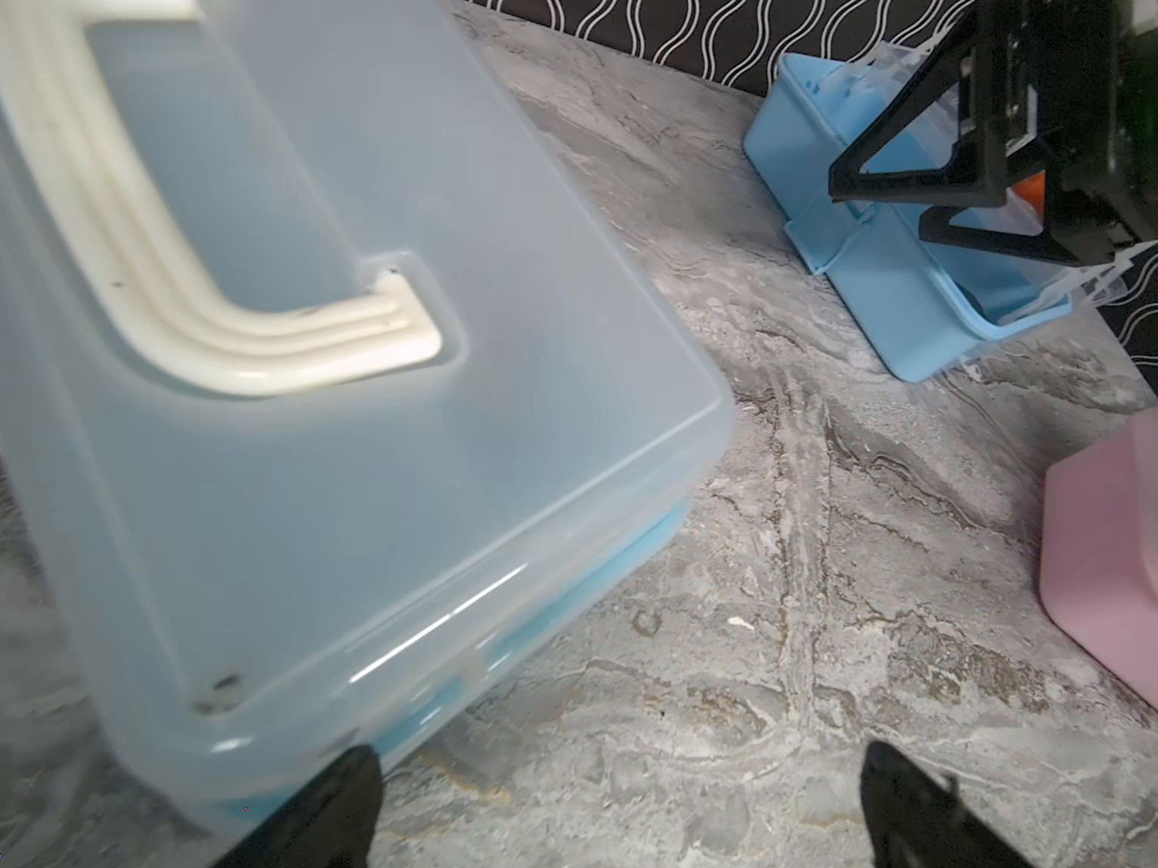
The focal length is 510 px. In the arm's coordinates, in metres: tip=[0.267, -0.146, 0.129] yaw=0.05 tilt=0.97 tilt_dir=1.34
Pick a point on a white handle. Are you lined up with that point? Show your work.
White handle: at (239, 350)
Where the gripper would land if lowered vertically: (508, 703)
Error right in the picture ≈ -0.078 m
Error up in the picture ≈ 0.058 m
Picture right, in the arm's axes = (cos(yaw), sin(yaw)) = (cos(0.05), sin(0.05)) = (0.999, 0.050)
Picture up, in the arm's axes = (-sin(yaw), cos(yaw)) = (-0.050, 0.999)
Move = error right × picture right + error up × picture up = -0.078 × (0.999, 0.050) + 0.058 × (-0.050, 0.999) = (-0.081, 0.054) m
Target = tip + move = (0.267, -0.146) + (-0.081, 0.054) = (0.186, -0.092) m
Distance to move = √((-0.081)² + 0.054²) = 0.097 m
Lined up (within 0.02 m)? 0.097 ≥ 0.02, so no
